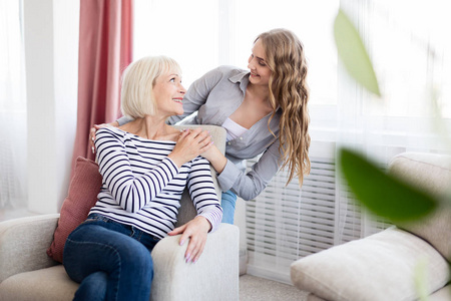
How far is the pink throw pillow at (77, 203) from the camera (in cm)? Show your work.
Edge pixels: (92, 160), (60, 263)
True span ~ 40.5 cm
Span in pixels = sqrt((92 - 60)**2 + (263 - 160)**2) = 108 px
Focal length ~ 490 px
Depth = focal length * true span / span in pixels = 490 * 40.5 / 108 = 183.8 cm
